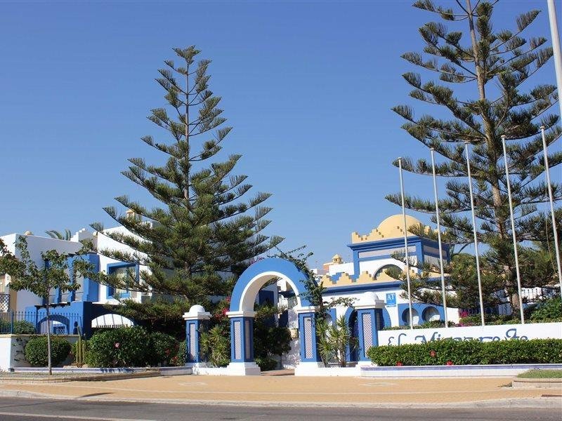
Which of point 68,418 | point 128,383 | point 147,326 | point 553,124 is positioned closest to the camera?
point 68,418

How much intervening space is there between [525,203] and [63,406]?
16847mm

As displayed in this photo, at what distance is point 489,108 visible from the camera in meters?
21.9

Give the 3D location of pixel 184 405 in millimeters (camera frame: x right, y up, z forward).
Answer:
(-1911, -3857, 12625)

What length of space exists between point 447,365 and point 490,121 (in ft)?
31.0

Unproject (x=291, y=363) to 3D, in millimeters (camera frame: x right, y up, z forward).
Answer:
(446, -6259, 26141)

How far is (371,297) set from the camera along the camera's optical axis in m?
20.1

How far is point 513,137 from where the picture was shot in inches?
906

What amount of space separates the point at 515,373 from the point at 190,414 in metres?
8.59

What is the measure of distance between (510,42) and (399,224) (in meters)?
11.0

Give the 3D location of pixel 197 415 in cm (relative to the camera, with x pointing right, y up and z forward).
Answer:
(-140, -344, 1073)

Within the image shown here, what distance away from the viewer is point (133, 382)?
1862 cm

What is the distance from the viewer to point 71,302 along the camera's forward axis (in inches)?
1094

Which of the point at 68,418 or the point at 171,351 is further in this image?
the point at 171,351

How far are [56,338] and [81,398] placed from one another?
8.70m

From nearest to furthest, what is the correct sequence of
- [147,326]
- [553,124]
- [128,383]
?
[128,383], [553,124], [147,326]

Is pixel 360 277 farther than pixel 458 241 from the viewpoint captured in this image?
Yes

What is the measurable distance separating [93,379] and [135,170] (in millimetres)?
11125

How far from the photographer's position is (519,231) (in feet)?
74.4

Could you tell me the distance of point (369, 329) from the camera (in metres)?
19.7

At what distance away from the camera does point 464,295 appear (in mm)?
22281

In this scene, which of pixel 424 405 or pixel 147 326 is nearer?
pixel 424 405

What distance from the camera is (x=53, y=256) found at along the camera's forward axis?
20344 millimetres
